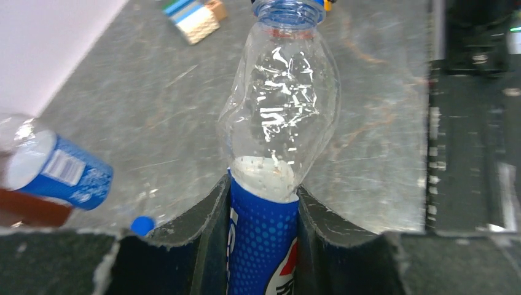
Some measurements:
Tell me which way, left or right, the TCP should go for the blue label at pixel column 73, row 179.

left

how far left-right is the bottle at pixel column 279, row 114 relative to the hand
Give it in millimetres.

right: 7 mm

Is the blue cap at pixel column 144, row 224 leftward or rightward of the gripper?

left

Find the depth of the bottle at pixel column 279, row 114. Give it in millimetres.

87 mm

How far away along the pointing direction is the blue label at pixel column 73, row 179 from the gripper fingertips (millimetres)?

66 mm

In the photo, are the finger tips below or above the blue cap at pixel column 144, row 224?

above

